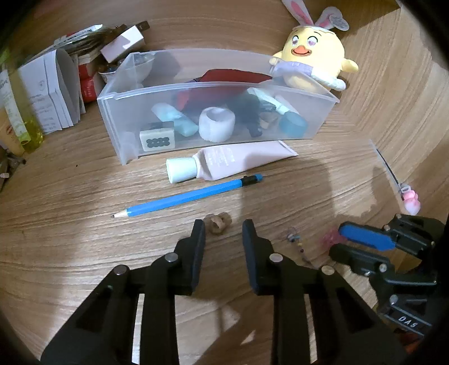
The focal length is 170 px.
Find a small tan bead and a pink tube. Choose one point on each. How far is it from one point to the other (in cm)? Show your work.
Small tan bead: pixel (217, 222), depth ≈ 13.5 cm
Pink tube: pixel (233, 161), depth ≈ 16.3 cm
Difference in the image plane ≈ 5.3 cm
Depth difference = 16.3 - 13.5 = 2.8 cm
Distance = √(difference in the image plane² + depth difference²) = √(5.3² + 2.8²) = 6.0 cm
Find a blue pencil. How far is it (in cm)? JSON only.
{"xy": [185, 198], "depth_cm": 13.9}
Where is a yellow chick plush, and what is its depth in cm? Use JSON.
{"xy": [314, 59], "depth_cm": 24.1}
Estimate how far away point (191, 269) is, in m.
0.072
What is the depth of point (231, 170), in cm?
16.0
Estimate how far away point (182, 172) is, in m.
0.142
